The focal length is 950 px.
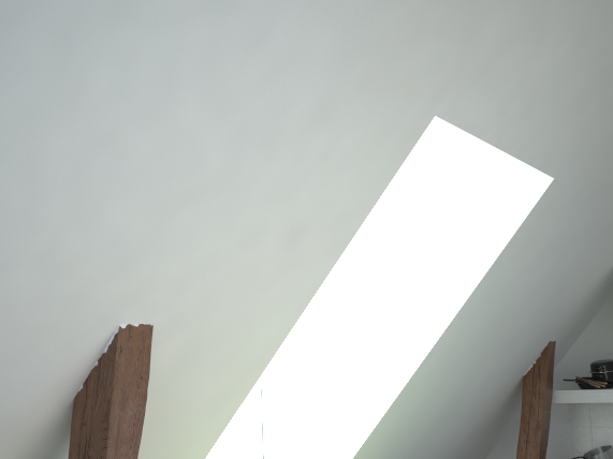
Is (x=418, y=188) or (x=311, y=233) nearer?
(x=311, y=233)

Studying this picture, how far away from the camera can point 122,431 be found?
9.06 feet

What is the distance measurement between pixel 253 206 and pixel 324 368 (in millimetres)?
2374

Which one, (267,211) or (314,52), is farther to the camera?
(267,211)

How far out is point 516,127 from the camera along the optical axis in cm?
391

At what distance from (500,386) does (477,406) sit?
230 millimetres

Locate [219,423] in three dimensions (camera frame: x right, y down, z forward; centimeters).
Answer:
(-33, 73, 358)

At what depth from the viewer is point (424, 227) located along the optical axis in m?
4.89

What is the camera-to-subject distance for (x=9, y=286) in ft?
7.54

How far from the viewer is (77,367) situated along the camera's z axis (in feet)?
8.87

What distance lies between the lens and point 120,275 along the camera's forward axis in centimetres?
259

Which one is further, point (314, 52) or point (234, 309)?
point (234, 309)

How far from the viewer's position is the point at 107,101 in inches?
85.4

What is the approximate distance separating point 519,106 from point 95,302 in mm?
1994

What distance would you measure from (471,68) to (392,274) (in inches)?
70.8

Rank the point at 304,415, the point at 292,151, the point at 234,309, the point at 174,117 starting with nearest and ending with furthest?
the point at 174,117 → the point at 292,151 → the point at 234,309 → the point at 304,415

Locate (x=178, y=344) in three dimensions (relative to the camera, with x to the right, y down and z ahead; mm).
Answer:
(-410, 370, 3032)

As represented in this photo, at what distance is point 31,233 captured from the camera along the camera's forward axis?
2244 millimetres

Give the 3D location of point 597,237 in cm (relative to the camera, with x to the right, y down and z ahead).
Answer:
(170, 5, 570)

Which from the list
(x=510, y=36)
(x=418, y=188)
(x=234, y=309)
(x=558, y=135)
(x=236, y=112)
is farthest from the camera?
(x=418, y=188)

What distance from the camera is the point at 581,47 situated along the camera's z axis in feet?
12.8

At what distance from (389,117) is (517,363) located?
11.2 feet

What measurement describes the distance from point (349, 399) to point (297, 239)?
6.62 ft
